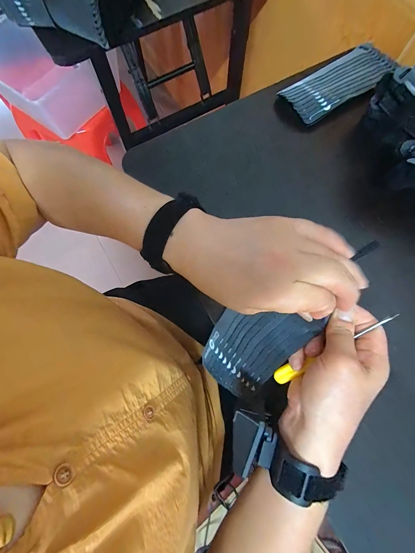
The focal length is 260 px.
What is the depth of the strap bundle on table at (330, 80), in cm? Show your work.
Opposite edges: (294, 111), (387, 56)
True size ~ 17.8 cm
Apparent size = sqrt((387 - 294)**2 + (111 - 56)**2) = 108 px
Distance = focal length * true size / apparent size = 260 * 17.8 / 108 = 42.9 cm
